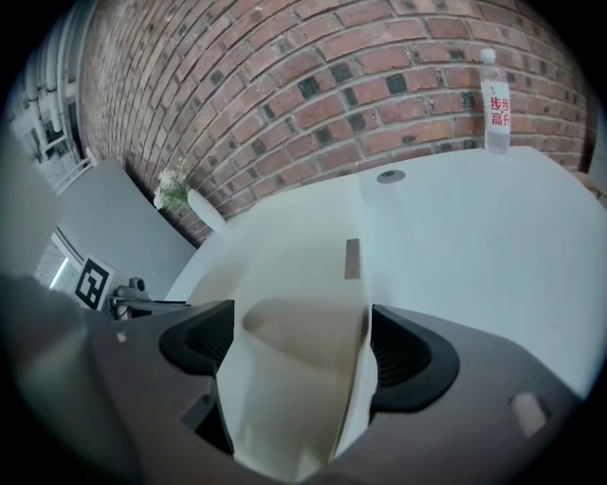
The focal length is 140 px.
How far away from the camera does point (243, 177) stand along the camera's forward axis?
445 mm

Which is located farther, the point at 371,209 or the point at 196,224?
the point at 196,224

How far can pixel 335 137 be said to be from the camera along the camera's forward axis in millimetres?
302

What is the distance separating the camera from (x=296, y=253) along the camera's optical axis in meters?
0.110

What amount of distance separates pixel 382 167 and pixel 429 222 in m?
0.210

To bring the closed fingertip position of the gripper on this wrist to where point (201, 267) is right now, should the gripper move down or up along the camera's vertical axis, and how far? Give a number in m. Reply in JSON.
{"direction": "down", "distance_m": 0.046}

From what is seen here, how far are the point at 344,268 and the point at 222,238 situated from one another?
20.66 inches

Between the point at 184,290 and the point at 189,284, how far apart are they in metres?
0.025

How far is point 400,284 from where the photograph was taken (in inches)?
5.25

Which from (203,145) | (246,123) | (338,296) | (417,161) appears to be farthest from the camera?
(203,145)

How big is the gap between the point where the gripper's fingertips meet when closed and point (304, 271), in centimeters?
3.2

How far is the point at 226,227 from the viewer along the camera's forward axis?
0.551m

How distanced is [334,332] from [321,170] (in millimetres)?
392

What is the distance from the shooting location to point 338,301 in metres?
0.077

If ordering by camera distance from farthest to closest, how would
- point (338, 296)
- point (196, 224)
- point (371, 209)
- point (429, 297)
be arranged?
point (196, 224)
point (371, 209)
point (429, 297)
point (338, 296)

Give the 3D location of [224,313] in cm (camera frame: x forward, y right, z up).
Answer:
(6.7, -4.3, -4.1)

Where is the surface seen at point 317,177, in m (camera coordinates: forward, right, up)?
(0.392, 0.038, 0.175)

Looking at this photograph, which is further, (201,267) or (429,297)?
(201,267)

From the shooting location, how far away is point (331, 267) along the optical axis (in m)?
0.097

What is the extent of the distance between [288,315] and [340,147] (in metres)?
0.375

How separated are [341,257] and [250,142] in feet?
1.379

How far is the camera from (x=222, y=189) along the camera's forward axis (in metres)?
0.504

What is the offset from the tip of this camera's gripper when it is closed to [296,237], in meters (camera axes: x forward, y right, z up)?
(0.015, 0.000, 0.054)

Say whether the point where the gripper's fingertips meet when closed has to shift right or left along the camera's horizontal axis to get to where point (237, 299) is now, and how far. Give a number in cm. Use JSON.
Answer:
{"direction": "left", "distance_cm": 4.5}

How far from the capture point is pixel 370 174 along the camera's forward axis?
1.002ft

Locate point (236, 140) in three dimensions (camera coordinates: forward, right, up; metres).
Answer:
(0.350, -0.198, 0.288)
